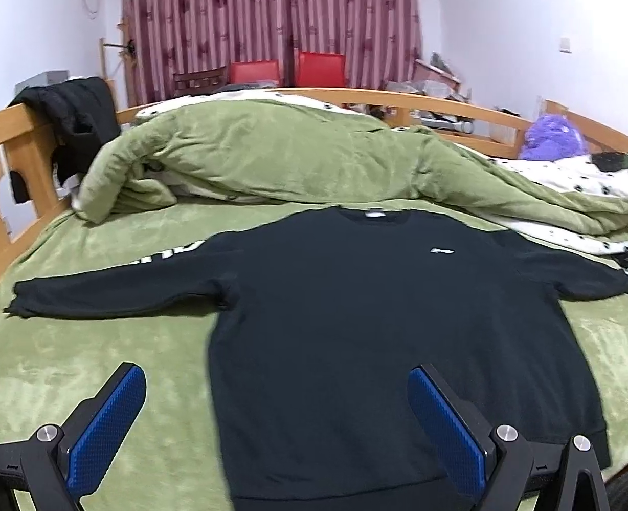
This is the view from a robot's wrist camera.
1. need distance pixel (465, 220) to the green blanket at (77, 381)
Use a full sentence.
The estimated distance from the green blanket at (77, 381) to pixel (465, 220) is 84.4 centimeters.
